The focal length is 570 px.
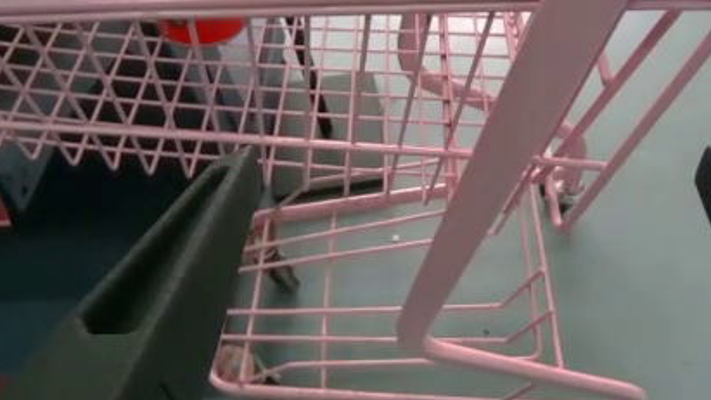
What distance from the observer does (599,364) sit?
2.706 feet

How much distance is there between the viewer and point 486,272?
3.108 feet

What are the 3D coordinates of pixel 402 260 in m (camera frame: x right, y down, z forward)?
(0.081, 0.102, 0.951)

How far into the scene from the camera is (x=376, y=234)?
987mm

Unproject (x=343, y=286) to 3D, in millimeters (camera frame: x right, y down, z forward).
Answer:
(-16, 140, 931)

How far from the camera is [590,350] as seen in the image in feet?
2.747

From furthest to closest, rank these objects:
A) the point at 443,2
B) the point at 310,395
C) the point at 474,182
1. the point at 310,395
2. the point at 474,182
3. the point at 443,2

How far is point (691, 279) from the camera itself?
86.9 centimetres

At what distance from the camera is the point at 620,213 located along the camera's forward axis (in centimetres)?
95.4

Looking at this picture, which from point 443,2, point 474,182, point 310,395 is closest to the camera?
point 443,2

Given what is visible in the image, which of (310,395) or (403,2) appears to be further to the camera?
(310,395)

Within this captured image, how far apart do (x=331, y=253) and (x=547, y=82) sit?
744 mm

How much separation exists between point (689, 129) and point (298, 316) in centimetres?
82.6

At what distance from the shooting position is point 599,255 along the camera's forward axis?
2.996ft

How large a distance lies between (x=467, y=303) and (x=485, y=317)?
0.119 ft

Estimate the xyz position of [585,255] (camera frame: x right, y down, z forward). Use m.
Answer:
(0.389, 0.095, 0.918)

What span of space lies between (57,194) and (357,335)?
444 mm

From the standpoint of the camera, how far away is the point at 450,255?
1.132ft

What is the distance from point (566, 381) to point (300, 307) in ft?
1.460

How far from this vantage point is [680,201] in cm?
95.2

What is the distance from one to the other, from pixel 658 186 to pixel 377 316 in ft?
1.849

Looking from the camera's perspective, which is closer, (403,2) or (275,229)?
(403,2)

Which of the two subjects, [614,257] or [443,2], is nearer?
[443,2]
